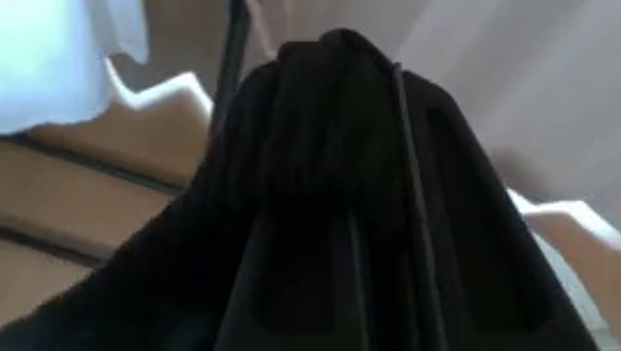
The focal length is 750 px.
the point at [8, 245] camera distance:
1.3 meters
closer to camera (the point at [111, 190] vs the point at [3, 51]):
the point at [3, 51]
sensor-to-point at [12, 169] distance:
1.3 meters
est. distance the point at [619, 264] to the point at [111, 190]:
1.0 meters
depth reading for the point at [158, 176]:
1.4 meters
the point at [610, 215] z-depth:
1.4 meters
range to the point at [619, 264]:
1.5 meters
